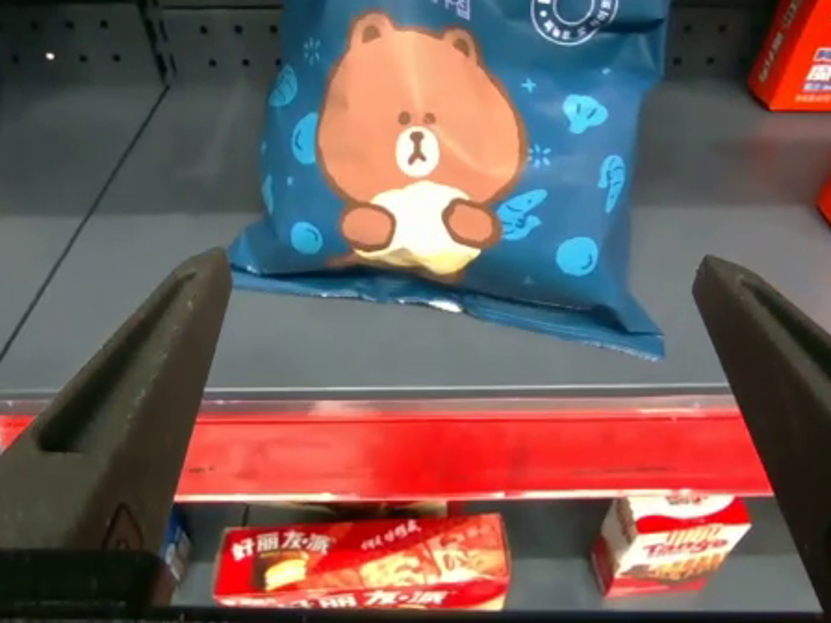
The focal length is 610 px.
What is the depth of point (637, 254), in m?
0.291
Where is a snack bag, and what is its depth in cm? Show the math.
Pixel: (470, 75)
Opposite edges: (264, 141), (633, 155)
Size in pixels = √((633 − 264)² + (155 − 141)²) = 369 px
Physical size ≈ 14.2 cm
Distance = focal length × physical size ÷ size in pixels = 610 × 14.2 ÷ 369 = 23.5 cm
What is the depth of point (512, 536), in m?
0.554
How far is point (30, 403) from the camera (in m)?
0.230
